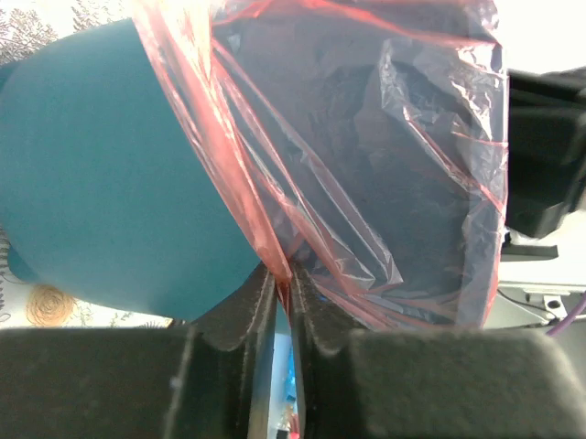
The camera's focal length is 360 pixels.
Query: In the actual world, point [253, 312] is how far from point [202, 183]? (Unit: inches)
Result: 3.2 inches
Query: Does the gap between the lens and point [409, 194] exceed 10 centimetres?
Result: yes
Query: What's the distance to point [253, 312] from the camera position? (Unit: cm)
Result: 8.9 centimetres
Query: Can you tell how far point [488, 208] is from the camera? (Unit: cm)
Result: 12.5 centimetres
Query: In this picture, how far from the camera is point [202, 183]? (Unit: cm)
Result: 15.4 centimetres
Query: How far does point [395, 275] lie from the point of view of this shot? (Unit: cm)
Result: 14.6 centimetres
